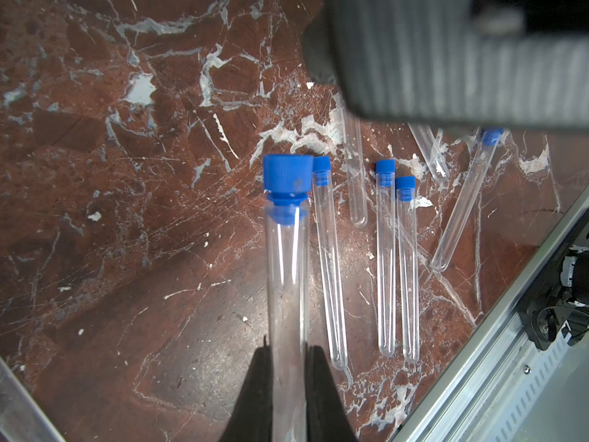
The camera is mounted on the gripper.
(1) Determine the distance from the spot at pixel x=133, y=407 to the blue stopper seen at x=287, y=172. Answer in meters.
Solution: 0.181 meters
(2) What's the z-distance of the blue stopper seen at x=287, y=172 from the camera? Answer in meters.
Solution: 0.073 meters
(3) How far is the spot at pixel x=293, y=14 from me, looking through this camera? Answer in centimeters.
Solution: 18.9 centimeters
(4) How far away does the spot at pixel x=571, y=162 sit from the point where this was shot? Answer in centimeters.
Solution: 33.8 centimeters
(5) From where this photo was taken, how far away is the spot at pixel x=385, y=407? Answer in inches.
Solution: 9.1 inches
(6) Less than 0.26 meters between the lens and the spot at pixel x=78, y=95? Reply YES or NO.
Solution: YES
